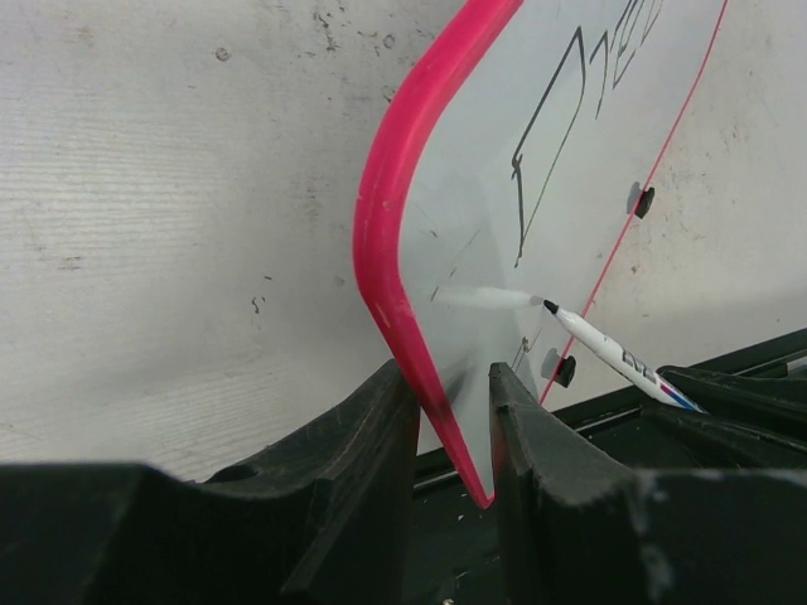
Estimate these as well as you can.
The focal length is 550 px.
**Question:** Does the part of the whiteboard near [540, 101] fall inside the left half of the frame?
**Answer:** no

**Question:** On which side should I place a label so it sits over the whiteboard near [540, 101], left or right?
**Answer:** right

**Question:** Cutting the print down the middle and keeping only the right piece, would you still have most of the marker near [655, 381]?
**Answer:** yes

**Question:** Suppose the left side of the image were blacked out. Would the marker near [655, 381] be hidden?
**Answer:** no

